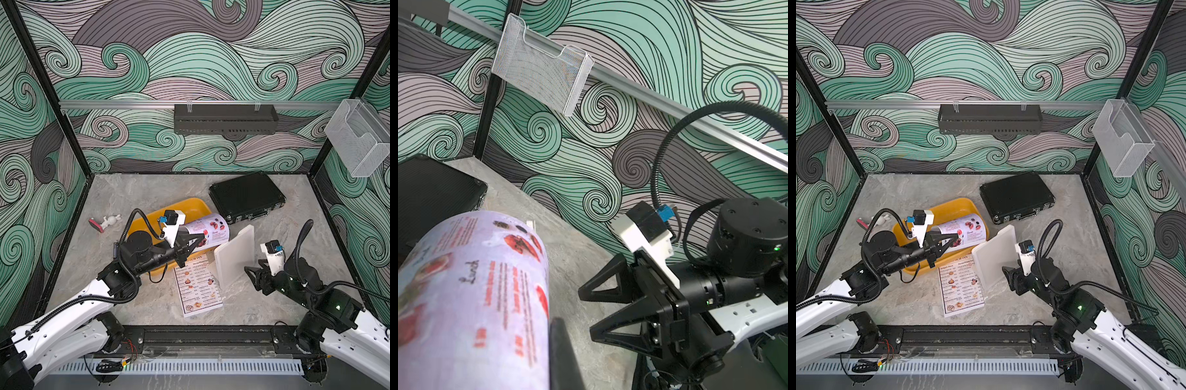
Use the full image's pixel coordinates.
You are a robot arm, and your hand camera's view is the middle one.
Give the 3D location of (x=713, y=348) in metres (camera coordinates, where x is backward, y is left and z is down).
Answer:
(-0.379, -0.171, 0.213)

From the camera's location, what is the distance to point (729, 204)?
28.5cm

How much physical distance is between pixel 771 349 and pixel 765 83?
597 mm

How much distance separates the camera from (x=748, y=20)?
0.563 meters

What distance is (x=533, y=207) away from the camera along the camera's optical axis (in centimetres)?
70.2

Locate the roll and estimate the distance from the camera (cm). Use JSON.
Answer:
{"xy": [472, 287], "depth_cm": 6.6}

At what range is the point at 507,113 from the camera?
29.59 inches

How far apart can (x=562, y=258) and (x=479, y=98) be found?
569mm

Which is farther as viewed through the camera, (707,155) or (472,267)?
(707,155)

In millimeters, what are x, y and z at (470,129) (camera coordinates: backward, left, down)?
(-738, 439, -220)

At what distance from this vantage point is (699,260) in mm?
315

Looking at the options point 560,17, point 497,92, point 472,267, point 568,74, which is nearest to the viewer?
point 472,267

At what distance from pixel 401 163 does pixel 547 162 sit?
0.423 meters

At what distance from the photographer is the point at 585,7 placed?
62.6 cm

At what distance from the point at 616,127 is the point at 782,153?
374mm

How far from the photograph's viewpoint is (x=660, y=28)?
1.981ft

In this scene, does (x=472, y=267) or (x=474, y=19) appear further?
(x=474, y=19)

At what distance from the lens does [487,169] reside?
2.419 ft
